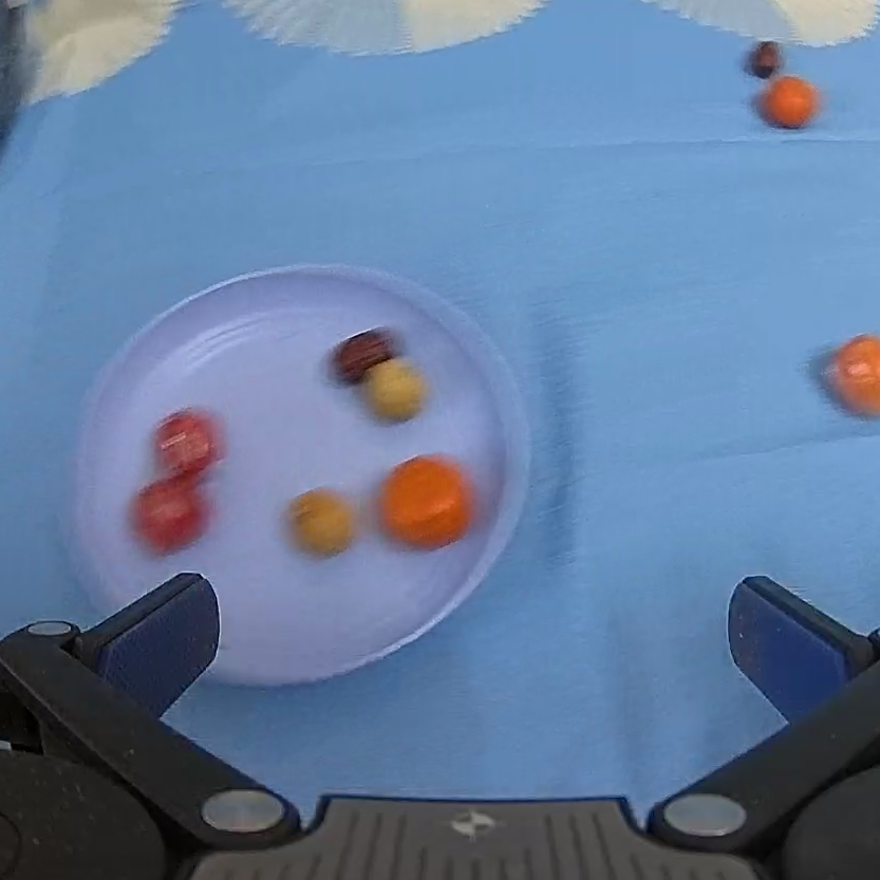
> Out of the orange seen at column 428, row 494 and the plate seen at column 246, row 351, which is the smaller object in actual size?
orange
> Please state how far the plate seen at column 246, row 351 has to travel left/right, up/down and forward/back, in directions relative to the camera, to get to the dark red fruit seen at column 170, row 513. Give it in millimetres. Positive means left and down and forward.
(15, 69, -62)
> The orange seen at column 428, row 494 is the destination. Which way should the plate seen at column 246, row 351 be pushed: left or right?
right
> Does the plate seen at column 246, row 351 need to move down or up in the image so that it reaches the orange seen at column 428, row 494?
down
